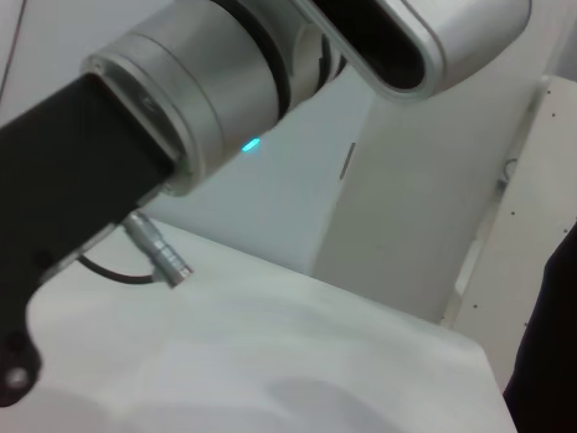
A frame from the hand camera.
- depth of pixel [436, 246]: 1.845 m
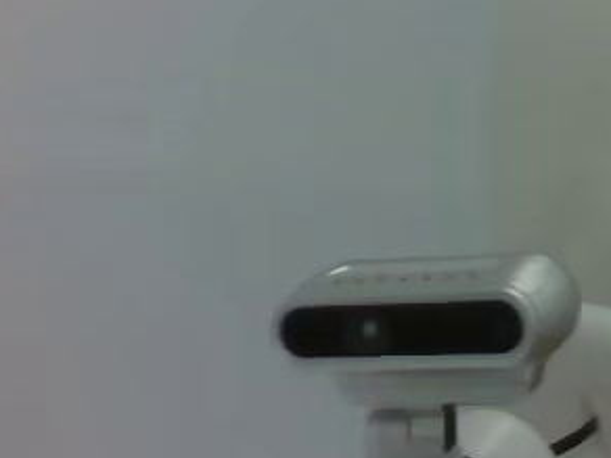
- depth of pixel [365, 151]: 0.795 m
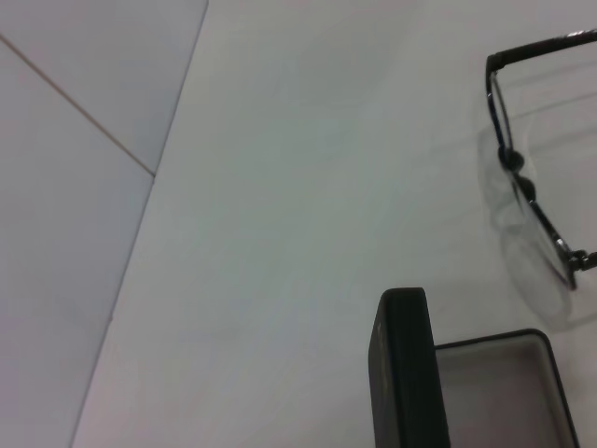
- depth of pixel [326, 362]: 0.323 m
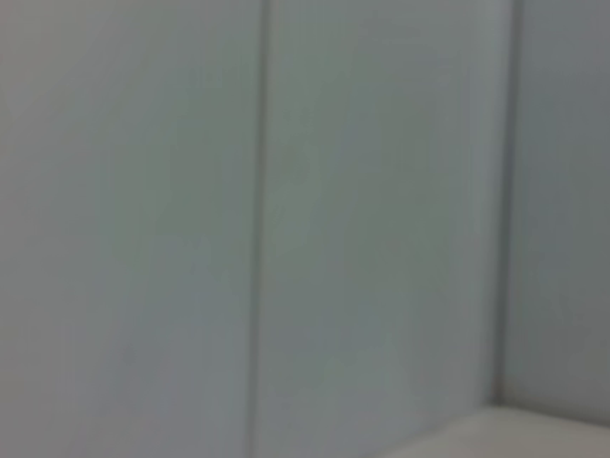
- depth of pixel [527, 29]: 0.855 m
